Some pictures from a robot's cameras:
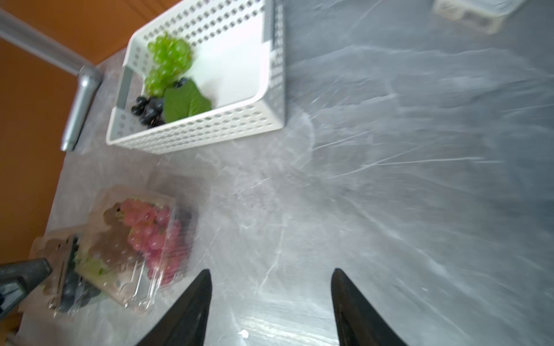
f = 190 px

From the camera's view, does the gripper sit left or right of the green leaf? right
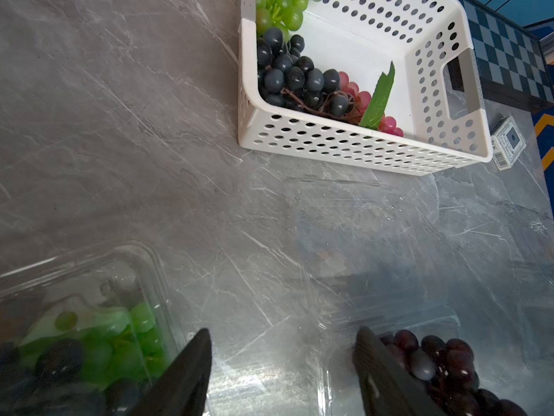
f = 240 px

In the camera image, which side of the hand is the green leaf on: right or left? right
